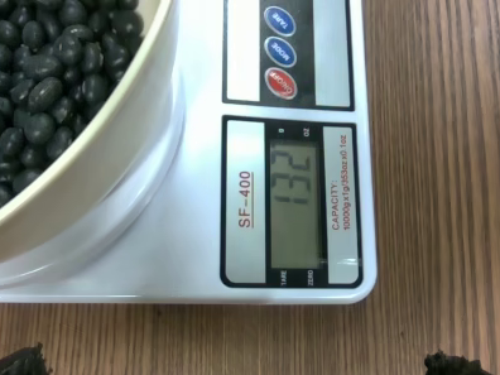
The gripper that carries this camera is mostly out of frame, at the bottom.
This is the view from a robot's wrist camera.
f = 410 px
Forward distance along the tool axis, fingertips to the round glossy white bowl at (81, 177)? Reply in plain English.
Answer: Along the tool axis, the round glossy white bowl at (81, 177) sits beyond the tool tip by 7 millimetres.
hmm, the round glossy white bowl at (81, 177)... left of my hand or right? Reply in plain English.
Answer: To line up with the round glossy white bowl at (81, 177), the gripper must shift left.
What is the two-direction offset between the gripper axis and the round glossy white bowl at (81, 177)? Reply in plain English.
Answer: To line the gripper up with the round glossy white bowl at (81, 177) in its own frame, it should move 32 millimetres to the left and 45 millimetres up.
